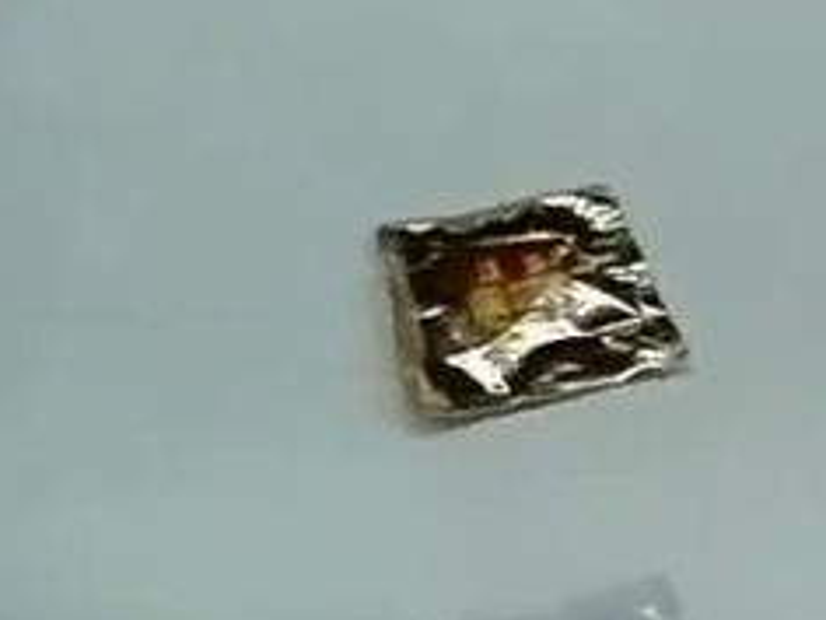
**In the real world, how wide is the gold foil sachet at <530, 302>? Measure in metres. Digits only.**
0.062

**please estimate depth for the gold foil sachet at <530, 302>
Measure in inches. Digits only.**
6.9

